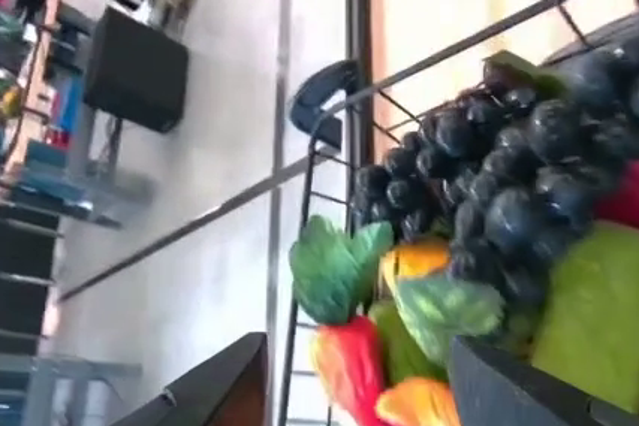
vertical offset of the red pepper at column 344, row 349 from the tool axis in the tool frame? 3 in down.
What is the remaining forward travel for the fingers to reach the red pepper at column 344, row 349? 5 in forward.
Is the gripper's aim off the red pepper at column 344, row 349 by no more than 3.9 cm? no
